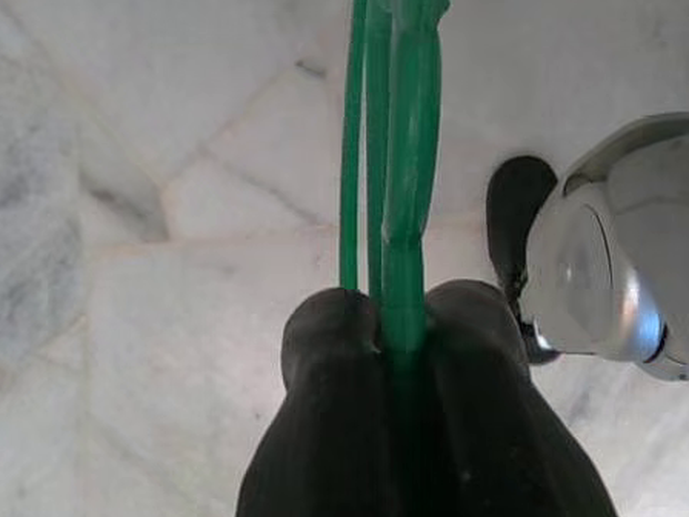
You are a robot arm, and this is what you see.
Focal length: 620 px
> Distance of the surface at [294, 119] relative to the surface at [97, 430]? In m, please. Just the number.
0.407
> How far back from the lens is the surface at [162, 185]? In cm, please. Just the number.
65.1
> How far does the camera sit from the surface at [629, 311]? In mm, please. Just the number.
243
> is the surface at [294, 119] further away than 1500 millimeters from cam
no
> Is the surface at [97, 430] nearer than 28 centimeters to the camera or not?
no
